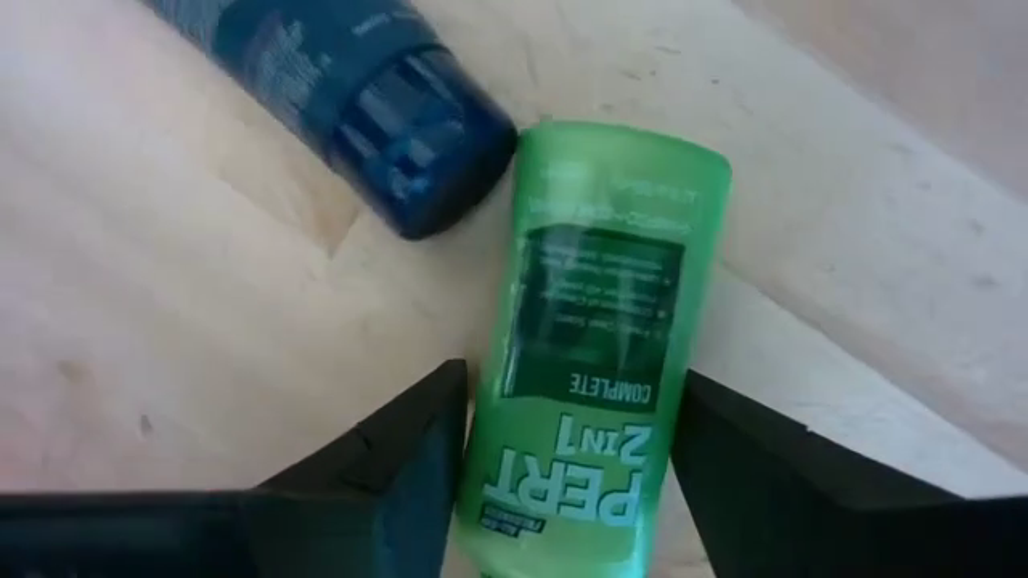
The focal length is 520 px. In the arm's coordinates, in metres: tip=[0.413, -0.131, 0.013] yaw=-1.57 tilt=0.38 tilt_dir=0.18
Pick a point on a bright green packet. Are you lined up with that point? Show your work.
Bright green packet: pixel (603, 321)
Where the gripper would land: (566, 384)
Error right in the picture ≈ 0.005 m
Error up in the picture ≈ 0.014 m
Picture right, in the arm's axes = (cos(yaw), sin(yaw)) = (cos(-1.57), sin(-1.57)) = (0.001, -1.000)
Picture up, in the arm's axes = (-sin(yaw), cos(yaw)) = (1.000, 0.001)
Move = error right × picture right + error up × picture up = 0.005 × (0.001, -1.000) + 0.014 × (1.000, 0.001) = (0.014, -0.005) m
New position = tip + move = (0.413, -0.131) + (0.014, -0.005) = (0.427, -0.136) m
Distance to move = √(0.014² + (-0.005)²) = 0.015 m
Lined up (within 0.02 m)? 0.015 < 0.02, so yes
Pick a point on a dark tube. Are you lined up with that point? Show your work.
Dark tube: pixel (362, 89)
Where the gripper would land: (566, 384)
Error right in the picture ≈ -0.038 m
Error up in the picture ≈ 0.057 m
Picture right, in the arm's axes = (cos(yaw), sin(yaw)) = (cos(-1.57), sin(-1.57)) = (0.001, -1.000)
Picture up, in the arm's axes = (-sin(yaw), cos(yaw)) = (1.000, 0.001)
Move = error right × picture right + error up × picture up = -0.038 × (0.001, -1.000) + 0.057 × (1.000, 0.001) = (0.057, 0.038) m
New position = tip + move = (0.413, -0.131) + (0.057, 0.038) = (0.470, -0.093) m
Distance to move = √(0.057² + 0.038²) = 0.069 m
Lined up (within 0.02 m)? 0.069 ≥ 0.02, so no
